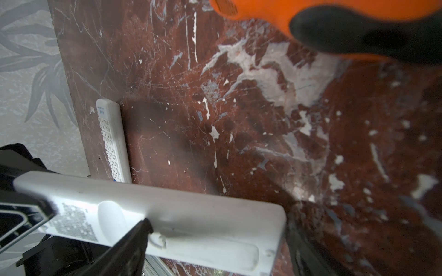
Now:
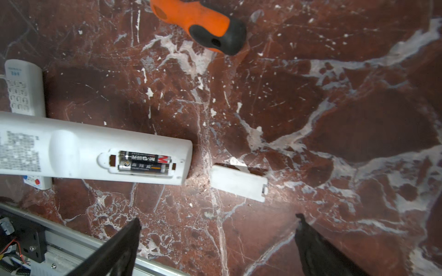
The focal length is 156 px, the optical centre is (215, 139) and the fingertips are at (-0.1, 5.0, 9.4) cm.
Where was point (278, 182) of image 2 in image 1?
out of view
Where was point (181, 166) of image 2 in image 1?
[268, 262]
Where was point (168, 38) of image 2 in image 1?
[240, 47]
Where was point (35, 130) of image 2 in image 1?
[83, 201]
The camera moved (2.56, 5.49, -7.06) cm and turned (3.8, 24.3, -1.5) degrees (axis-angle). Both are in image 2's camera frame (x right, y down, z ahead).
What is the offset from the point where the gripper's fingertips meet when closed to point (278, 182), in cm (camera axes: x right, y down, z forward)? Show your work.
In image 1: out of view, so can't triangulate
Estimated depth ≈ 15.8 cm
Right of the camera ≈ 6.4 cm
Down from the camera ≈ 4.1 cm
Offset = (right, down, depth) − fingertips = (6.4, 4.1, 15.8) − (-0.1, 5.0, 9.4) = (6.5, -0.9, 6.4) cm
Would closing now pinch that exact spot? no
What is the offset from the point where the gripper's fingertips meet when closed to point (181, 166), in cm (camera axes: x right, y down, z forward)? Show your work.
In image 1: (268, 262)
Lens distortion: small
Without the rotation = (268, 262) rotated by (-3.8, -24.3, 1.5) degrees = (197, 274)
Parallax in y = 274 − 166 = 108 px
Pixels from centre = 274 − 139 = 135 px
Depth = (focal length × move down − pixels from centre × move ahead) ÷ parallax = (156 × 5.49 − 135 × (-7.06)) ÷ 108 = (856.44 − (-953.1)) ÷ 108 = 1809.54 ÷ 108 = 16.8 cm
Right of the camera = (x − centre x) × depth ÷ focal length = (181 − 215) × 16.8 ÷ 156 = -3.7 cm
Down from the camera = (y − centre y) × depth ÷ focal length = (166 − 139) × 16.8 ÷ 156 = 2.9 cm
Offset = (right, down, depth) − fingertips = (-3.7, 2.9, 16.8) − (-0.1, 5.0, 9.4) = (-3.6, -2.1, 7.4) cm
Would closing now pinch that exact spot? no
